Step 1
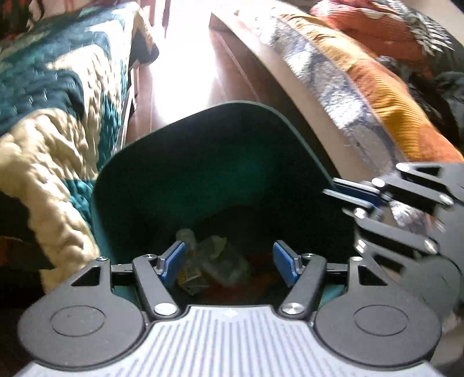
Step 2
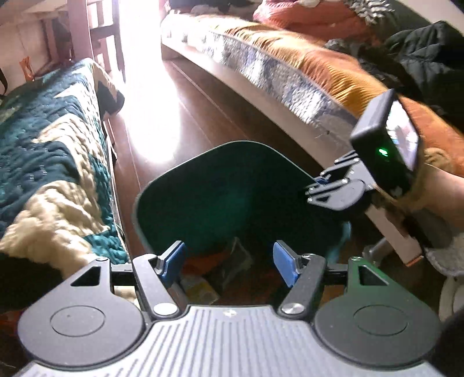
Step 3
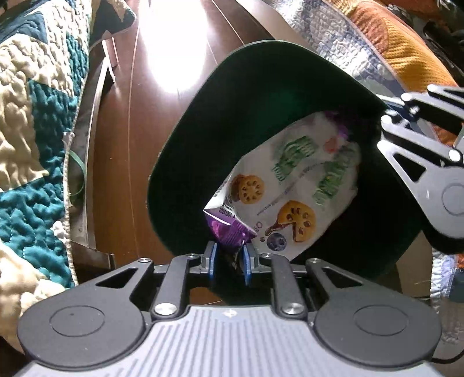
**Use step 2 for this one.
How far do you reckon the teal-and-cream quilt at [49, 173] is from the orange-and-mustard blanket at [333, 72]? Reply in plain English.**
Best guess: 47.7 cm.

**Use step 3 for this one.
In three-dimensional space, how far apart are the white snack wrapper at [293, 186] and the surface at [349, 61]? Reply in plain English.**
It's about 26.9 cm.

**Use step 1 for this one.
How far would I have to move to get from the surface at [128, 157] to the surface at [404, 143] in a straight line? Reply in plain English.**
Just about 41.1 cm.

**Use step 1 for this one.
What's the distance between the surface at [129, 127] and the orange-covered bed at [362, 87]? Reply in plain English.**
~63.4 cm

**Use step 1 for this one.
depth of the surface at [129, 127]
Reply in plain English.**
The surface at [129, 127] sits about 60.4 cm away.

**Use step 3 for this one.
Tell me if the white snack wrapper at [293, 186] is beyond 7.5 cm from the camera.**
yes

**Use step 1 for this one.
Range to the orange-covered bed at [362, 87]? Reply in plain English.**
Depth: 33.4 cm.

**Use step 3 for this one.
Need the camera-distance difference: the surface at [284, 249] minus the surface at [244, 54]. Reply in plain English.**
About 2.7 cm further away.

